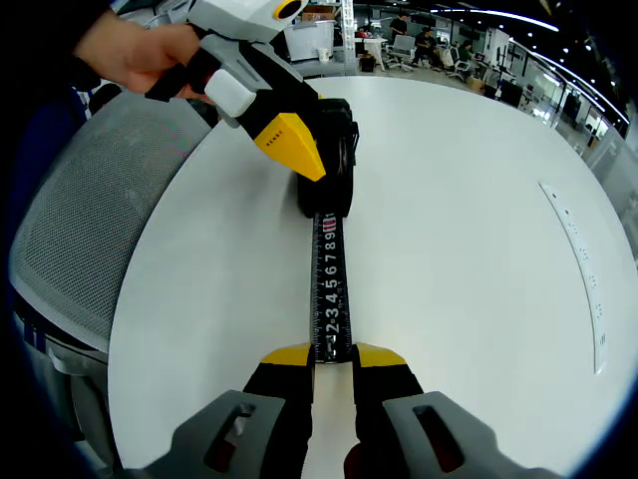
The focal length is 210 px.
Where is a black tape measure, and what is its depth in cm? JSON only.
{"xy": [331, 333], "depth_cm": 11.1}
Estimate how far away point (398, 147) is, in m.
0.227
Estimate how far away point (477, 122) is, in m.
0.275
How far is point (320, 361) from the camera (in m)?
0.102
